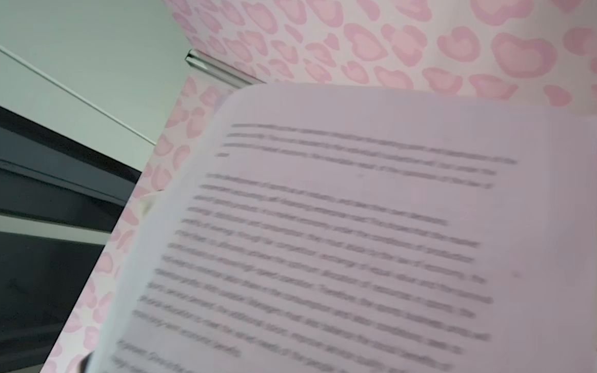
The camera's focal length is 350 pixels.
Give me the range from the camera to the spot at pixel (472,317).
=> Its depth is about 10.8cm.
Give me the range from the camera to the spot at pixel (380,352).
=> Its depth is about 11.2cm.
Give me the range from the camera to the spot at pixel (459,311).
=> Its depth is about 11.0cm.
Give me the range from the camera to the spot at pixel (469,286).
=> Its depth is about 11.3cm.
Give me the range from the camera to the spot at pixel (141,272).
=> Its depth is about 16.4cm.
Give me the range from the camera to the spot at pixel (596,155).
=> Its depth is about 12.1cm.
